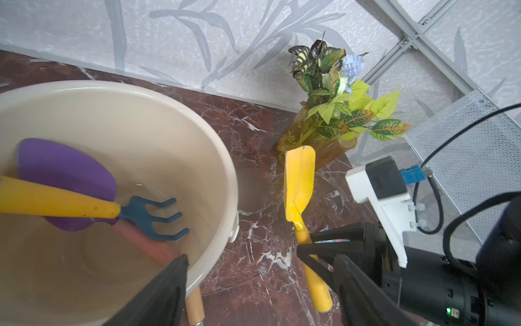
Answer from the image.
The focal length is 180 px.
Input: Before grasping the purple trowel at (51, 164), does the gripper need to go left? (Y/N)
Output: Y
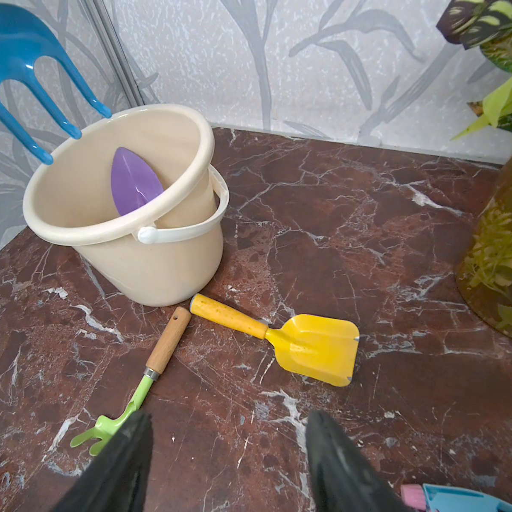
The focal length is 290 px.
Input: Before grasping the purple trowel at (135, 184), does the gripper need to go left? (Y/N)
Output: Y
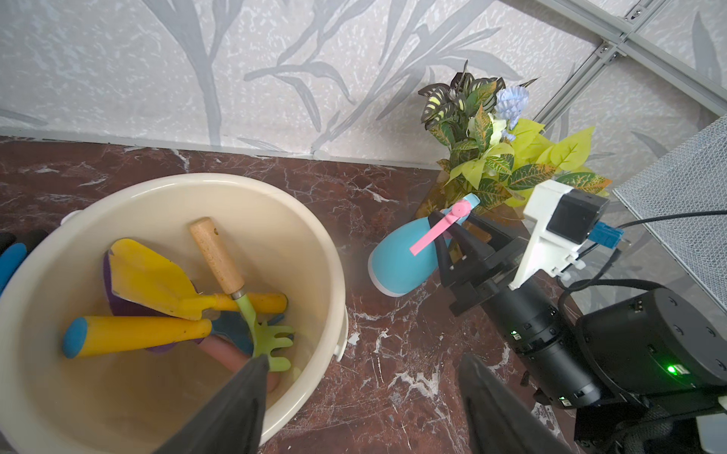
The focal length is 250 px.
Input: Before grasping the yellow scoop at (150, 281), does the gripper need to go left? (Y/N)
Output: Y
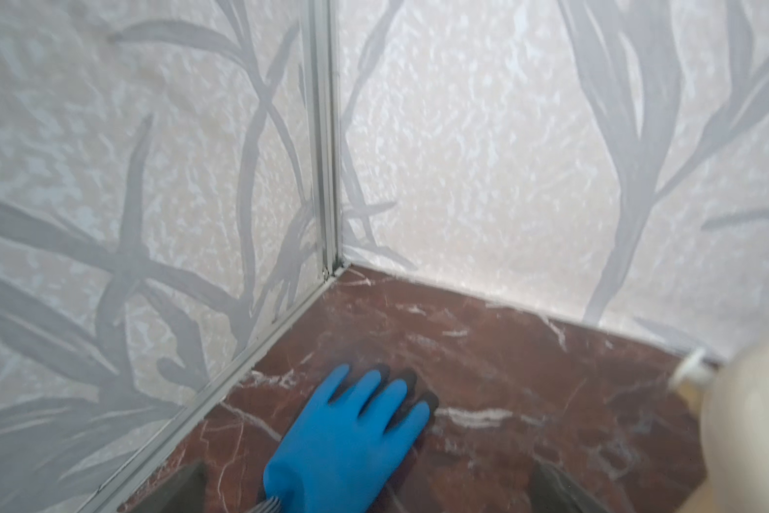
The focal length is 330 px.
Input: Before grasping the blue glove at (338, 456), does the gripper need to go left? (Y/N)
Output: Y
